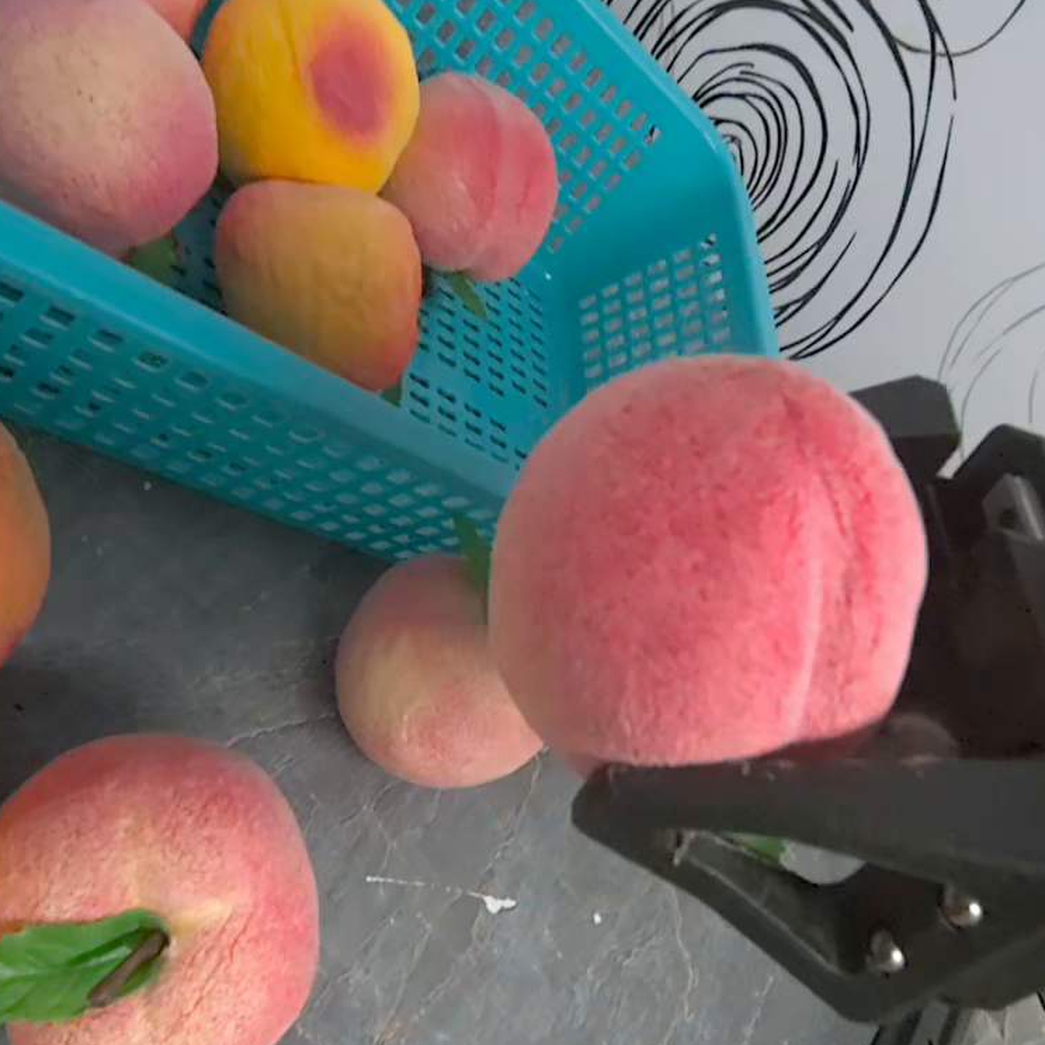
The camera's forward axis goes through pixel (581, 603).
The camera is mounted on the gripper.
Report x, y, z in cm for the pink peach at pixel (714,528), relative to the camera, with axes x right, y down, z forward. (1.9, -1.3, 13.5)
